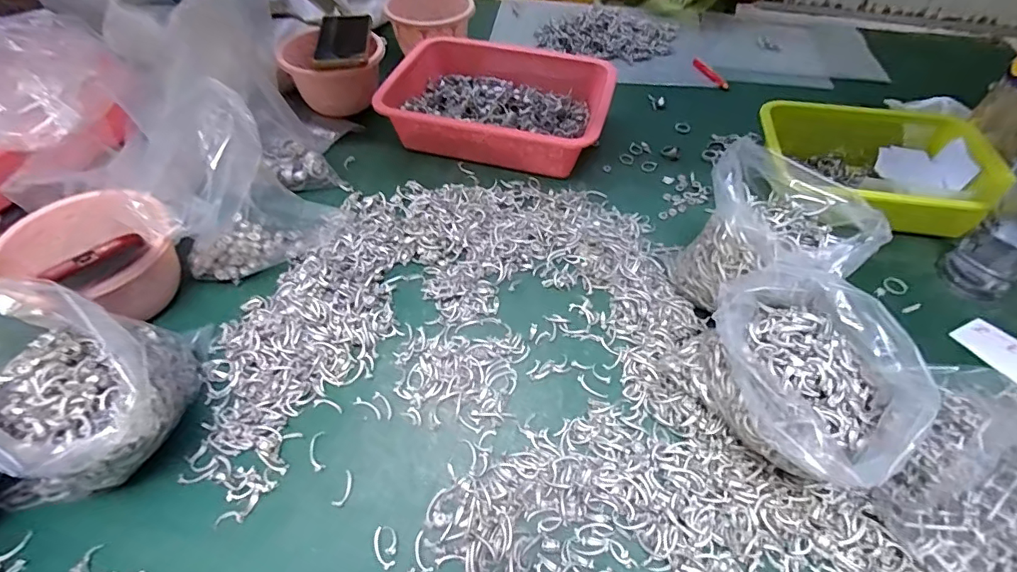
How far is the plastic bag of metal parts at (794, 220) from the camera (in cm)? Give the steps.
Edge pixels: (720, 155), (888, 243)
Physical size ~ 18.2 cm
Size in pixels = sqrt((888 - 720)**2 + (243 - 155)**2) = 190 px
Focal length ~ 500 px
Depth = focal length * physical size / size in pixels = 500 * 18.2 / 190 = 47.9 cm
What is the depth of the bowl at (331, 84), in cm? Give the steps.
Edge pixels: (275, 54), (384, 53)
Physical size ~ 16.1 cm
Size in pixels = sqrt((384 - 275)**2 + (54 - 53)**2) = 109 px
Depth = focal length * physical size / size in pixels = 500 * 16.1 / 109 = 73.9 cm
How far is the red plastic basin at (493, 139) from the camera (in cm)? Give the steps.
Edge pixels: (379, 87), (602, 130)
Physical size ~ 33.0 cm
Size in pixels = sqrt((602 - 379)**2 + (130 - 87)**2) = 227 px
Depth = focal length * physical size / size in pixels = 500 * 33.0 / 227 = 72.7 cm
